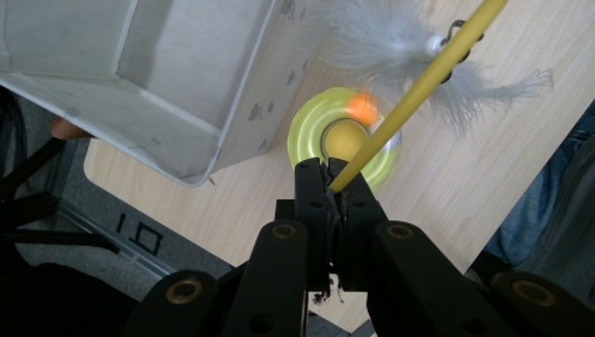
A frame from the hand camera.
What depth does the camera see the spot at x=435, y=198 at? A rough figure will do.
41 cm
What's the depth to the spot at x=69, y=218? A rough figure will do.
131 cm
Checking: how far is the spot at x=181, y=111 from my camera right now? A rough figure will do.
45 cm
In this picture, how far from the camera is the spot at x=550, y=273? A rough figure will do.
41 cm
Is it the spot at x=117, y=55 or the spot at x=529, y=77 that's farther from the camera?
the spot at x=117, y=55
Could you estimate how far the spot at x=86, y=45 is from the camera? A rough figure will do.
40 cm
